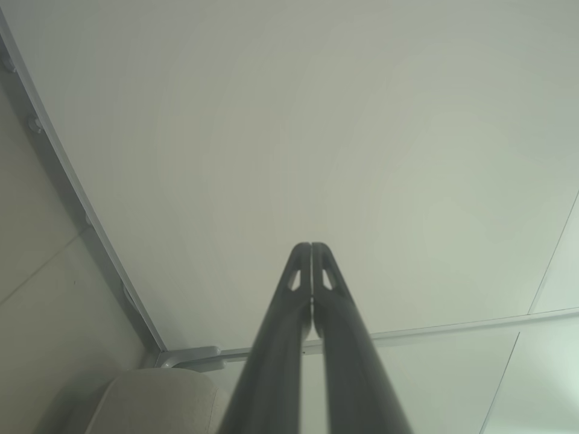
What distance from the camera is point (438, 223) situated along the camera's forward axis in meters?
0.705

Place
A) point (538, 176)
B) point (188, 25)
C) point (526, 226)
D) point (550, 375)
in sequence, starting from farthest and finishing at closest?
1. point (550, 375)
2. point (526, 226)
3. point (538, 176)
4. point (188, 25)

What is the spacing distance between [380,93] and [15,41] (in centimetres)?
66.6

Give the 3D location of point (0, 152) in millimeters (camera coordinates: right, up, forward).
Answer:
(-544, 122, 579)

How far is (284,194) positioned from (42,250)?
52.6cm

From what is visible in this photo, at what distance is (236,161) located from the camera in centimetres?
64.3

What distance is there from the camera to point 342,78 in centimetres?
55.9

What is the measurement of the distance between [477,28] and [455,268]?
564 millimetres

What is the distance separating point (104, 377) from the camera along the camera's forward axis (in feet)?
2.516

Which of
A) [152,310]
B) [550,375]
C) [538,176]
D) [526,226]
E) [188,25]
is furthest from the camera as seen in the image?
[550,375]

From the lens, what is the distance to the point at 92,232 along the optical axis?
80.7 centimetres

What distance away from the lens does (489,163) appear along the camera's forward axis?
2.043ft

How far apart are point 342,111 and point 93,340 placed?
805 mm

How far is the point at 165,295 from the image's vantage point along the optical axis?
831 mm

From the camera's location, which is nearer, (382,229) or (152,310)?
(382,229)

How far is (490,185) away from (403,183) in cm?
20.8

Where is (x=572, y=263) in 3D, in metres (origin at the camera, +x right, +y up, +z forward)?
(0.812, -0.133, 0.748)

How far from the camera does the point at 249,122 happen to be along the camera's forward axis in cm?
60.3

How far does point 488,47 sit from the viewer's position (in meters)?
0.520

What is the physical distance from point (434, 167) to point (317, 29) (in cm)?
37.1

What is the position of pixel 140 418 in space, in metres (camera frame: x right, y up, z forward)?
(-0.276, -0.372, 0.539)

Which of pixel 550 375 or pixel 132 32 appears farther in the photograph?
pixel 550 375
